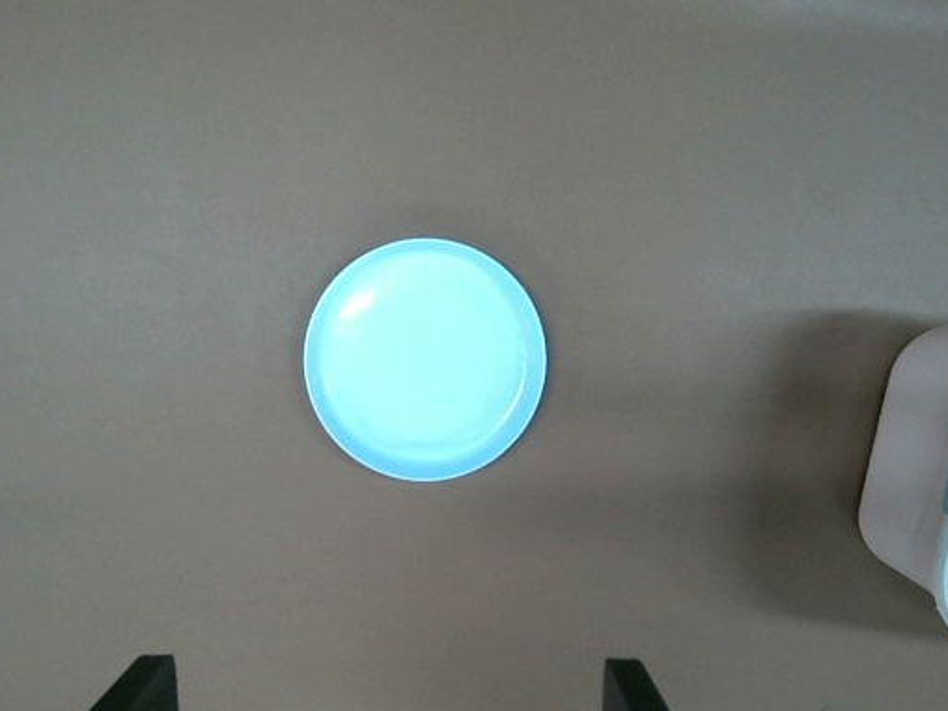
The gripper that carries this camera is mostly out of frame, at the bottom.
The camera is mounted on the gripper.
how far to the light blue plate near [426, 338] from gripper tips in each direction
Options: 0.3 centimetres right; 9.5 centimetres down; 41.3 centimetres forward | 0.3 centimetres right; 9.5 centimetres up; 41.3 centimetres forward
0.3 centimetres right; 9.5 centimetres up; 41.3 centimetres forward

